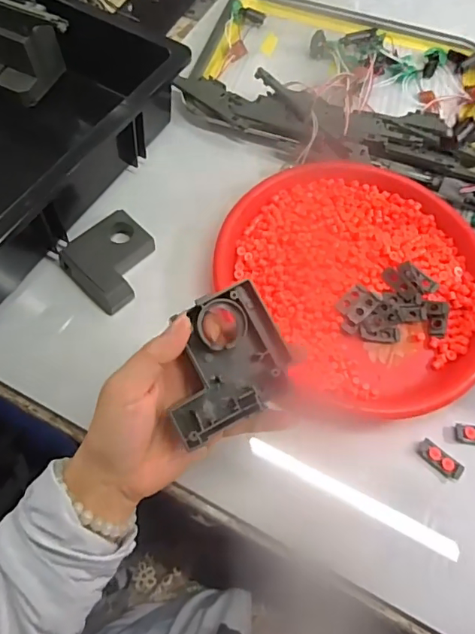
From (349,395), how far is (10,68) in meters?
0.500

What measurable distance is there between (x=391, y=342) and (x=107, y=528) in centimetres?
27.7

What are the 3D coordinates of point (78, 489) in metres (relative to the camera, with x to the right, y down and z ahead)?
(-0.095, 0.099, 0.300)

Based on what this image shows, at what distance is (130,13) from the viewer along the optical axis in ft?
2.112

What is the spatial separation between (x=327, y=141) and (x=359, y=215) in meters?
0.089

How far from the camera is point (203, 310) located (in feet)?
0.998

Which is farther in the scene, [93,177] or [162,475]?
[93,177]

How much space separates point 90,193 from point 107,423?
0.289 meters

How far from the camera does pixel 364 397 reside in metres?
0.425

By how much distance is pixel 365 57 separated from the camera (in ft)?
1.945

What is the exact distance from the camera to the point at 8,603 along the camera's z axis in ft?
0.976

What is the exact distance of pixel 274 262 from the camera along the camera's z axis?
18.28 inches

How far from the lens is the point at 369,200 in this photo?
1.624 feet

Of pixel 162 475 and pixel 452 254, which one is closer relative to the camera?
pixel 162 475

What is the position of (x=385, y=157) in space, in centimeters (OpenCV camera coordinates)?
(16.2, -17.8, 51.8)

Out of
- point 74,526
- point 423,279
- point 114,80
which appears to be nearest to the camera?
point 74,526

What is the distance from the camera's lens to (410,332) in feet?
1.477

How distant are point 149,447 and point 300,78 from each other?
0.491 metres

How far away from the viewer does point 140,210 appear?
49.4 centimetres

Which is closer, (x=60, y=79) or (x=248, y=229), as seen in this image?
(x=248, y=229)

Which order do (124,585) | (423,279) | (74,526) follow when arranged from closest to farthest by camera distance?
(74,526), (423,279), (124,585)

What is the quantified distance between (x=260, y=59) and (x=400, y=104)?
0.610ft

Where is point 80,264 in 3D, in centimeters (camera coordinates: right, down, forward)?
(-14.5, -5.2, 44.3)
